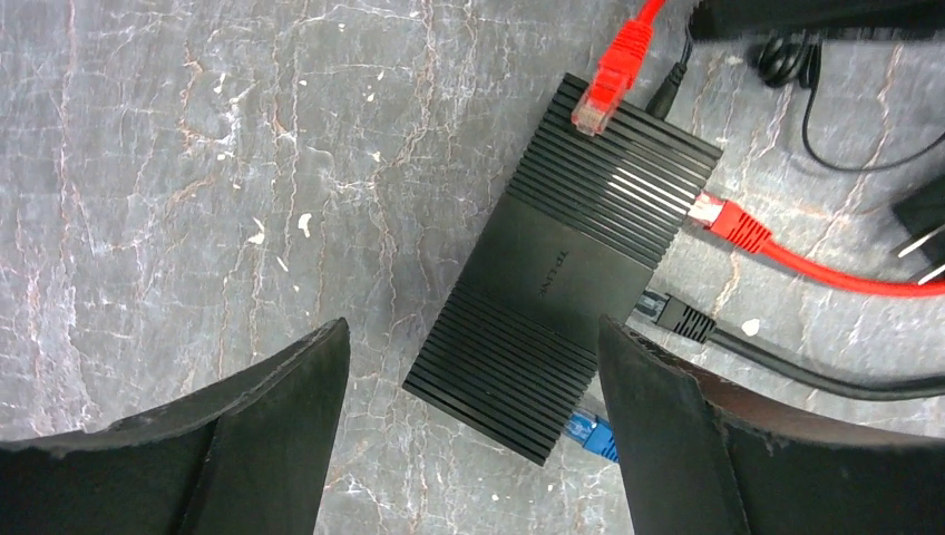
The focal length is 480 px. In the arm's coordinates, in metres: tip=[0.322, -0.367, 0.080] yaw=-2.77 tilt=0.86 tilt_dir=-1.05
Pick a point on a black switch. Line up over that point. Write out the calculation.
Black switch: at (568, 280)
Going straight down, the gripper lands at: (492, 312)
Offset right in the image ≈ 0.029 m
Offset up in the image ≈ 0.012 m
Image right, in the arm's axes = (cos(yaw), sin(yaw)) = (cos(-2.77), sin(-2.77)) = (-0.932, -0.363)
Image up, in the arm's axes = (-sin(yaw), cos(yaw)) = (0.363, -0.932)
Move = offset right × image right + offset up × image up = 0.029 × (-0.932, -0.363) + 0.012 × (0.363, -0.932) = (-0.023, -0.022) m
New position = tip + move = (0.322, -0.367) + (-0.023, -0.022) = (0.299, -0.389) m
Length of the move = √((-0.023)² + (-0.022)²) = 0.032 m
Lined up before moving (within 0.02 m)? 0.032 ≥ 0.02, so no
